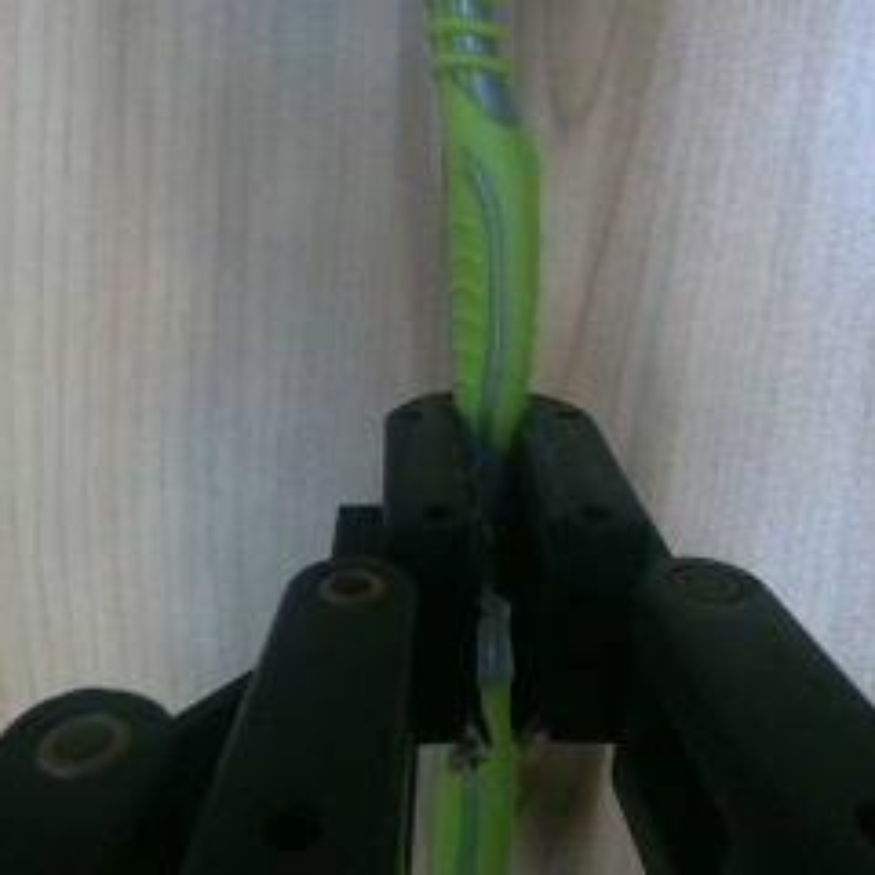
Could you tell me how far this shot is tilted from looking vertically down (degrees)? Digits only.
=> 14
